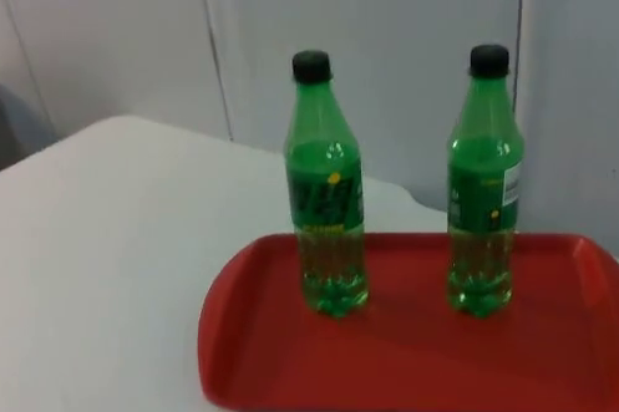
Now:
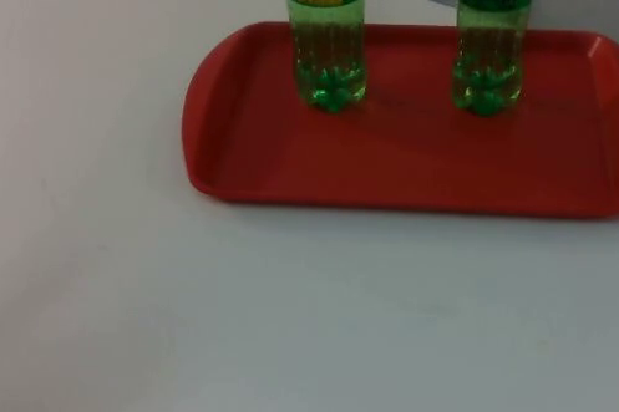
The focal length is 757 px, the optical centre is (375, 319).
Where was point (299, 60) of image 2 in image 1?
[305, 273]
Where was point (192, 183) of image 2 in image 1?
[206, 396]
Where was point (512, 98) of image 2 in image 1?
[505, 301]
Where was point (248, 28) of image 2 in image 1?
[258, 241]
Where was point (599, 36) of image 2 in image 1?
[582, 238]
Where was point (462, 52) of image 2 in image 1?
[455, 261]
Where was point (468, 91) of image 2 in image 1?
[463, 295]
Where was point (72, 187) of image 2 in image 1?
[92, 403]
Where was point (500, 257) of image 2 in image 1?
out of view
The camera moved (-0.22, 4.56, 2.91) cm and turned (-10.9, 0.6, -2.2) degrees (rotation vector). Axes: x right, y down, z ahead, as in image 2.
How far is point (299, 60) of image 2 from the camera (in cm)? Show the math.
In image 1: (305, 273)
Lens distortion: small
With the camera's turn undone = (305, 273) rotated by (10.9, -0.6, 2.2) degrees = (299, 122)
Shift in y = 122 − 60 = 62 px
Pixels from centre = 122 − 319 = -197 px
Depth = (focal length × move down − pixels from centre × move ahead) ÷ shift = (757 × 4.56 − (-197) × 2.91) ÷ 62 = (3451.92 − (-573.27)) ÷ 62 = 4025.19 ÷ 62 = 64.9 cm
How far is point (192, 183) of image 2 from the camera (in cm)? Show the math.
In image 1: (206, 396)
Lens distortion: small
With the camera's turn undone = (206, 396) rotated by (10.9, -0.6, 2.2) degrees = (198, 245)
Shift in y = 245 − 183 = 62 px
Pixels from centre = 245 − 319 = -74 px
Depth = (focal length × move down − pixels from centre × move ahead) ÷ shift = (757 × 4.56 − (-74) × 2.91) ÷ 62 = (3451.92 − (-215.34)) ÷ 62 = 3667.26 ÷ 62 = 59.1 cm
